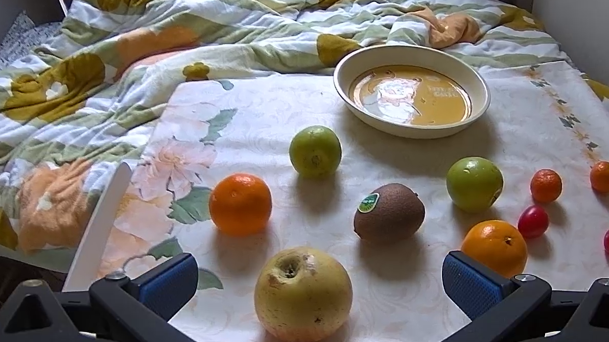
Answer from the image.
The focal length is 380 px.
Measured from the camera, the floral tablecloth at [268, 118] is 45.6cm away.
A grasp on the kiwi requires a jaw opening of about 6.0cm.
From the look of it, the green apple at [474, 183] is 32.0cm from the camera.
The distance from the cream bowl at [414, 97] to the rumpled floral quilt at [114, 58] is 82.3cm.
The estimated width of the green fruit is 5.0cm.
